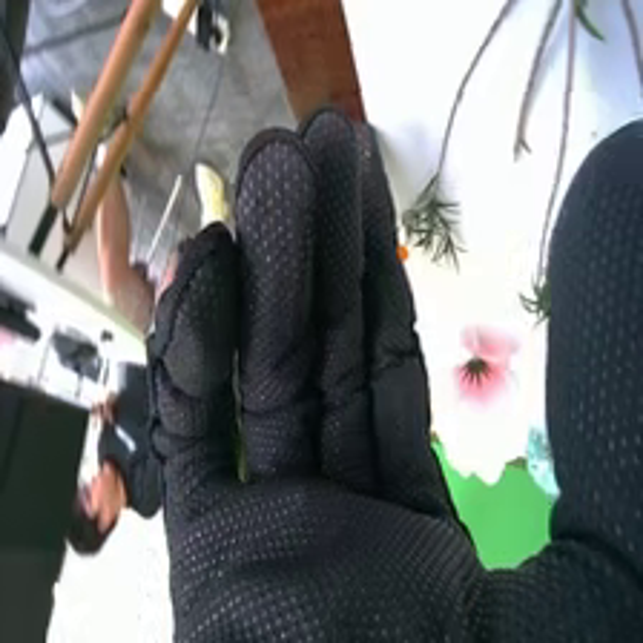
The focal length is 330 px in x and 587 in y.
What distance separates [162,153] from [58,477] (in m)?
1.32

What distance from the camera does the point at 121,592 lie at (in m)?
2.74

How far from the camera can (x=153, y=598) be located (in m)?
2.67

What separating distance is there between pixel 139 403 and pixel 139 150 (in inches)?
30.47

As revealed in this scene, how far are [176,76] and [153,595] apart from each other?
7.928 feet

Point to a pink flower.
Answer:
(486, 374)

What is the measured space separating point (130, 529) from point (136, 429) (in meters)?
1.43

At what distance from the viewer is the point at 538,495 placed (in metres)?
1.09

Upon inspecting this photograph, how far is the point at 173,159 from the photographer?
1701 mm

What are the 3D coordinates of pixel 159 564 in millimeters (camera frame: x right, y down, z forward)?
(-1393, 1161, 2713)

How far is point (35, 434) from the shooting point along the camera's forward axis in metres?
0.57

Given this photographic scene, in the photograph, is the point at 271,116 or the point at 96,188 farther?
the point at 271,116

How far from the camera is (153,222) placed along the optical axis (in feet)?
6.94

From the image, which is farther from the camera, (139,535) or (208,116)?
(139,535)

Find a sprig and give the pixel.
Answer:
(434,222)

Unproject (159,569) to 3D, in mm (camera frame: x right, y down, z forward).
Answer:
(-1388, 1184, 2703)

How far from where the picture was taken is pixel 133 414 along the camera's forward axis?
1.79m

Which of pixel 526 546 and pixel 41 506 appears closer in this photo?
pixel 41 506

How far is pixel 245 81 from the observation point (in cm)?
135.0
